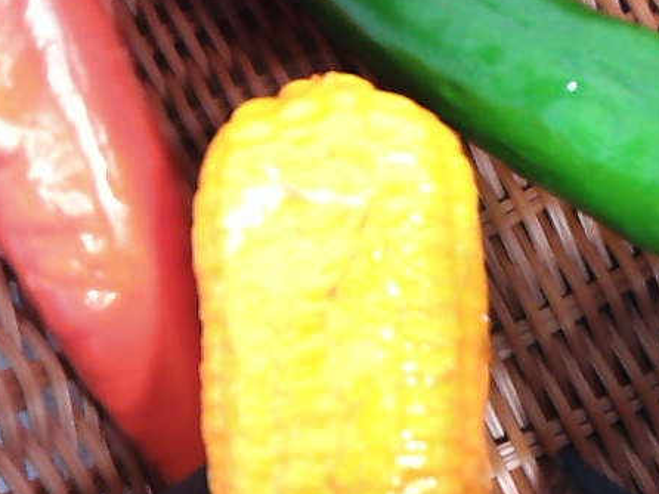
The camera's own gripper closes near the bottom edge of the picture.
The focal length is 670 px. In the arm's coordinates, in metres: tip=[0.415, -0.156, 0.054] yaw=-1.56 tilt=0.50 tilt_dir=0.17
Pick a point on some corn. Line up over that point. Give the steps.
Corn: at (345, 385)
Going straight down, the gripper lands at: (399, 472)
Gap right in the picture ≈ -0.005 m
Gap up in the picture ≈ 0.015 m
Picture right, in the arm's axes = (cos(yaw), sin(yaw)) = (cos(-1.56), sin(-1.56)) = (0.011, -1.000)
Picture up, in the arm's axes = (-sin(yaw), cos(yaw)) = (1.000, 0.011)
Move = gap right × picture right + gap up × picture up = -0.005 × (0.011, -1.000) + 0.015 × (1.000, 0.011) = (0.015, 0.005) m
Target = tip + move = (0.415, -0.156) + (0.015, 0.005) = (0.430, -0.151) m
Distance to move = √(0.015² + 0.005²) = 0.016 m
Lined up before the move (within 0.02 m)? 0.016 < 0.02, so yes
